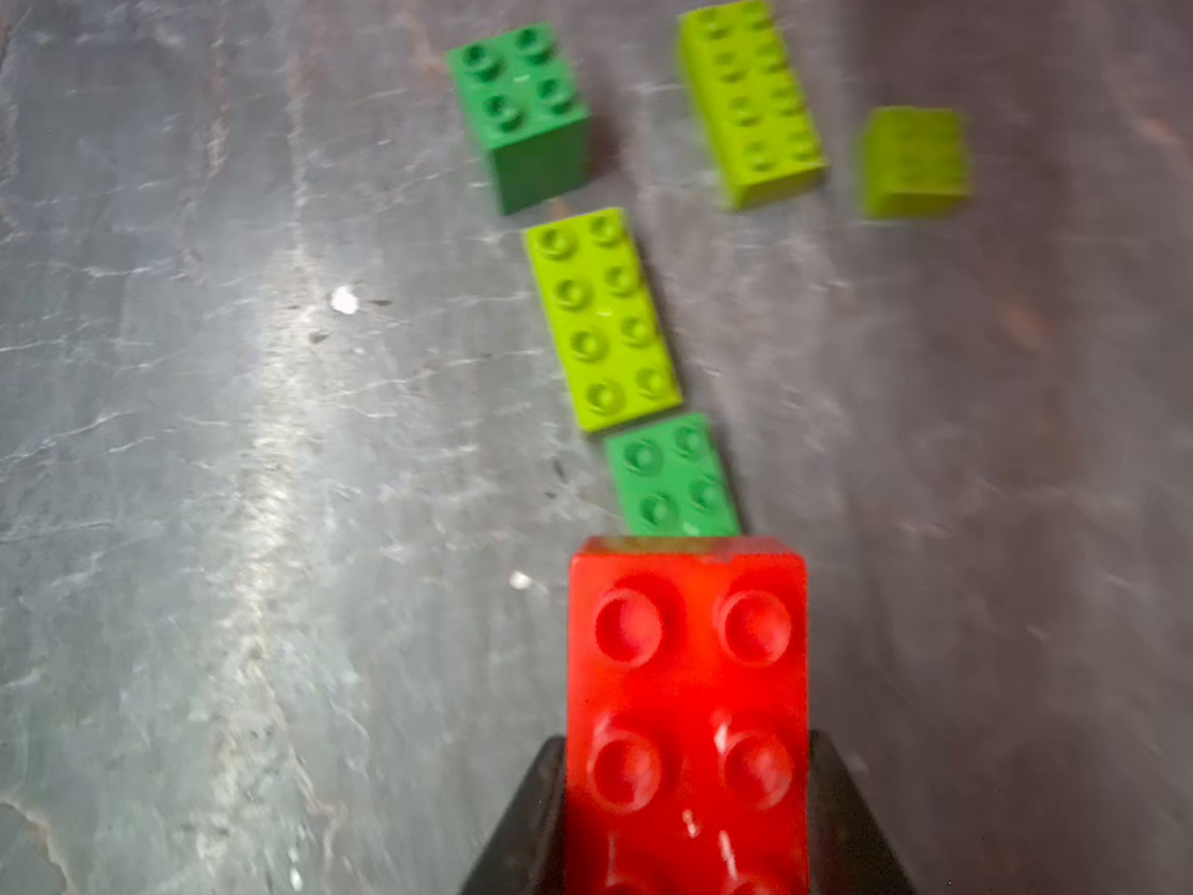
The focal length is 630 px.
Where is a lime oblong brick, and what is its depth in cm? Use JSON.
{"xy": [585, 252], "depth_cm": 20.2}
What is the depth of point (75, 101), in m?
0.202
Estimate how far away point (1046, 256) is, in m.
0.253
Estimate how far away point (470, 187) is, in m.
0.220
